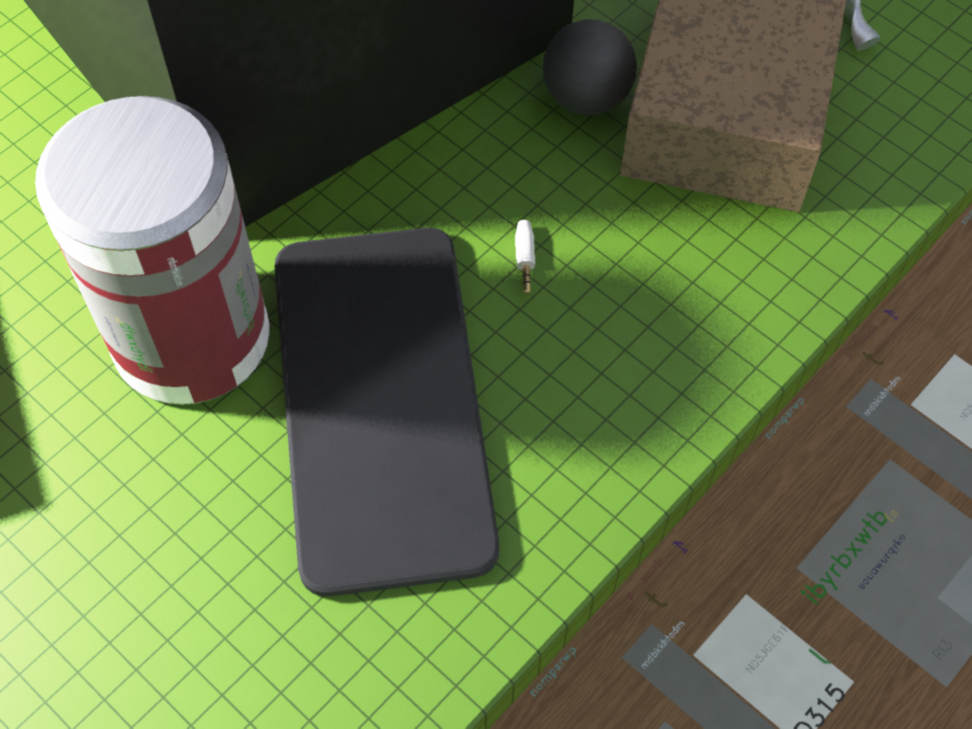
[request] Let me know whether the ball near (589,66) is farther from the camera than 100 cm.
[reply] No
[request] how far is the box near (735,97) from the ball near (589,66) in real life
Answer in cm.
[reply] I get 6.6 cm.
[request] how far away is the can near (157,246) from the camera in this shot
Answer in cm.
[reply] 47.0 cm.
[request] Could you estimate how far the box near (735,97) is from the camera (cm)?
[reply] Roughly 59.4 cm.
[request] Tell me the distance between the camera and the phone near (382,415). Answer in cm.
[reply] Estimated at 56.0 cm.
